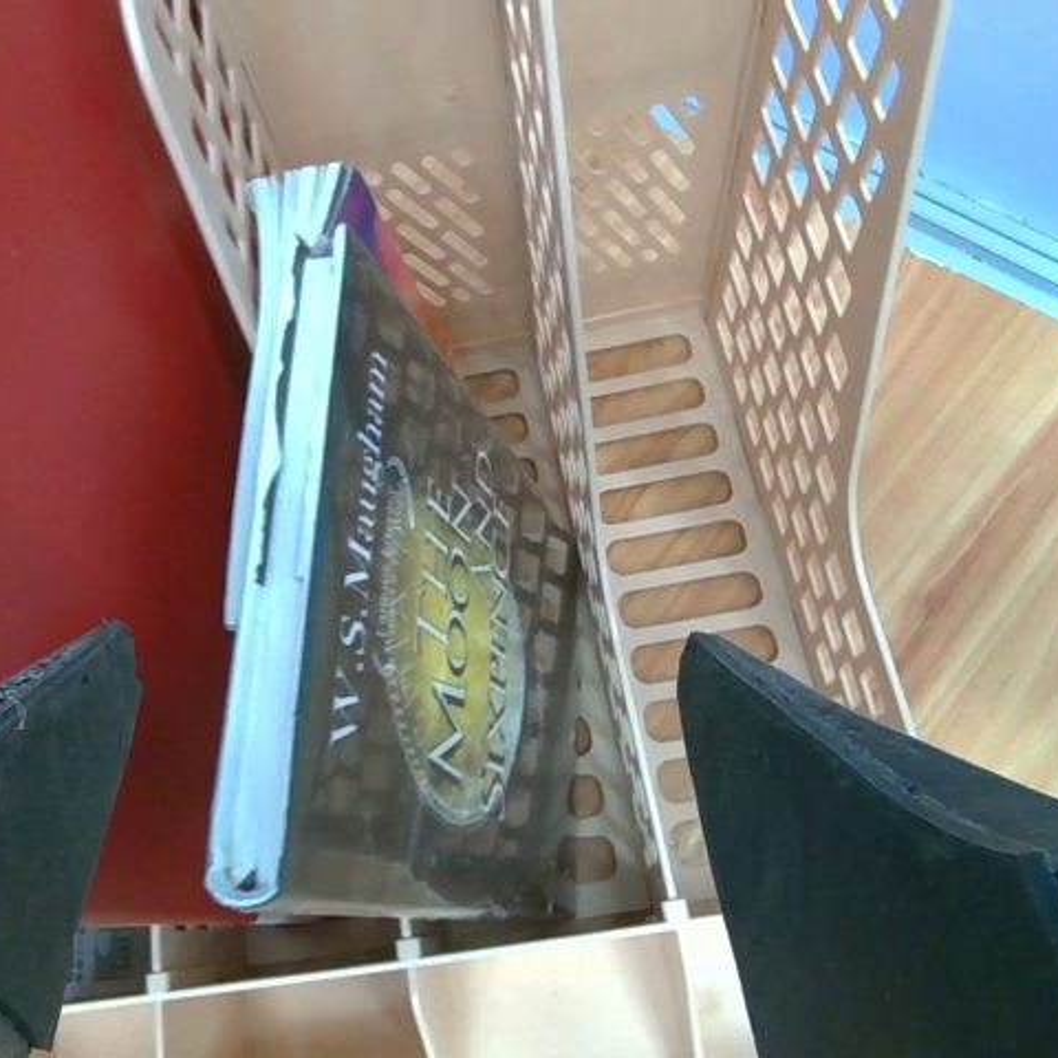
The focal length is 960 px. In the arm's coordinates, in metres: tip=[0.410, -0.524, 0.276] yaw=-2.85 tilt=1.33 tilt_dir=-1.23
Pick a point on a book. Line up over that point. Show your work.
Book: at (395, 759)
Spot straight below the gripper: (502, 807)
Gap right in the image ~ -0.019 m
Gap up in the image ~ 0.000 m
Image right, in the arm's axes = (cos(yaw), sin(yaw)) = (cos(-2.85), sin(-2.85)) = (-0.958, -0.287)
Image up, in the arm's axes = (-sin(yaw), cos(yaw)) = (0.287, -0.958)
Move = gap right * image right + gap up * image up = -0.019 * (-0.958, -0.287) + 0.000 * (0.287, -0.958) = (0.018, 0.005) m
Target = tip + move = (0.410, -0.524) + (0.018, 0.005) = (0.428, -0.519) m
Distance to move = sqrt(0.018**2 + 0.005**2) = 0.019 m
Lined up already (within 0.02 m)? 0.019 < 0.02, so yes
